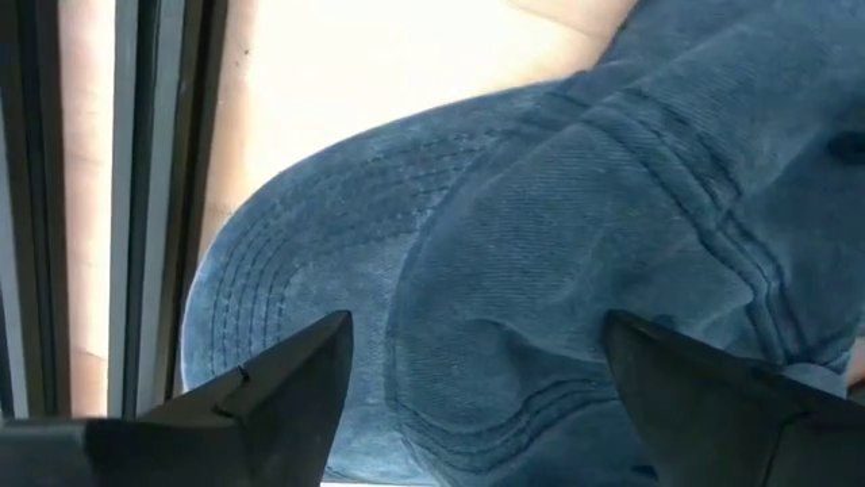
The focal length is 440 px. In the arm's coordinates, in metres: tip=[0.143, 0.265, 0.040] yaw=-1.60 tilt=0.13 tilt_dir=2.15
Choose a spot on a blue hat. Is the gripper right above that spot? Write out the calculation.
Blue hat: at (568, 257)
Going straight down, the gripper lands at: (476, 317)
Offset right in the picture ~ 0.021 m
Offset up in the picture ~ 0.017 m
Picture right, in the arm's axes = (cos(yaw), sin(yaw)) = (cos(-1.60), sin(-1.60)) = (-0.029, -1.000)
Picture up, in the arm's axes = (-sin(yaw), cos(yaw)) = (1.000, -0.029)
Move = offset right * picture right + offset up * picture up = 0.021 * (-0.029, -1.000) + 0.017 * (1.000, -0.029) = (0.016, -0.021) m
Goal = tip + move = (0.143, 0.265) + (0.016, -0.021) = (0.159, 0.244) m
Distance to move = sqrt(0.016**2 + (-0.021)**2) = 0.026 m
Lined up (within 0.02 m)? 0.026 >= 0.02, so no
